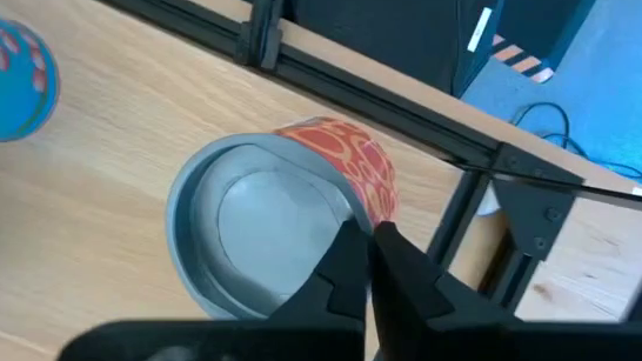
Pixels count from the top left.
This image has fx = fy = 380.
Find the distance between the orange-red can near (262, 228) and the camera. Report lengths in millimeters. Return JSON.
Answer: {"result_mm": 120}
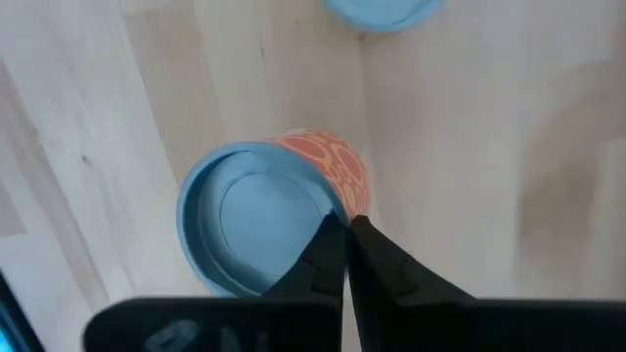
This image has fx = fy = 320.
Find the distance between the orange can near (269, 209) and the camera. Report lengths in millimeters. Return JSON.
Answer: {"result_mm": 118}
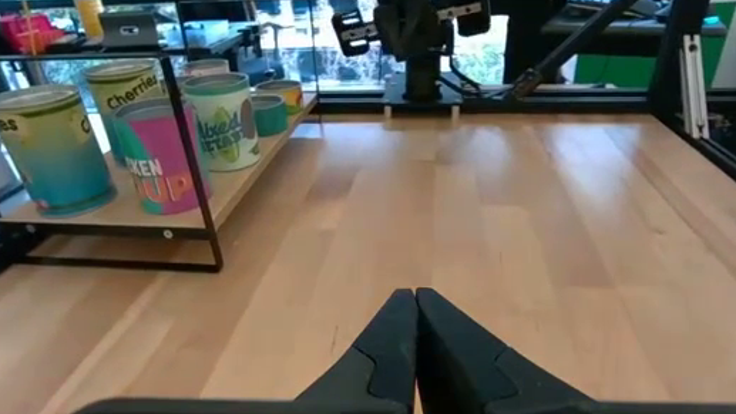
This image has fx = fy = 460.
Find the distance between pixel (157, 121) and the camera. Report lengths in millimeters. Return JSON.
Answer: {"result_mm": 359}
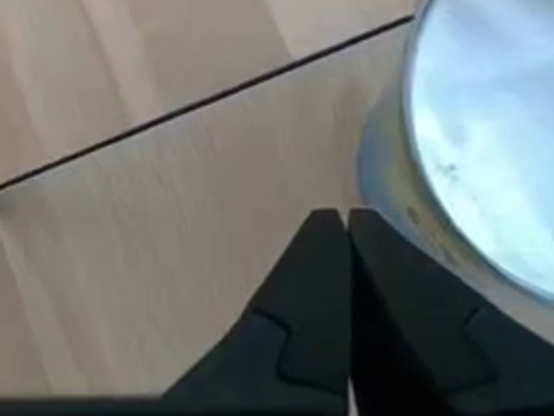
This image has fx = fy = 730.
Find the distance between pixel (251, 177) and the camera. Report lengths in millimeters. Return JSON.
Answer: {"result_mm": 207}
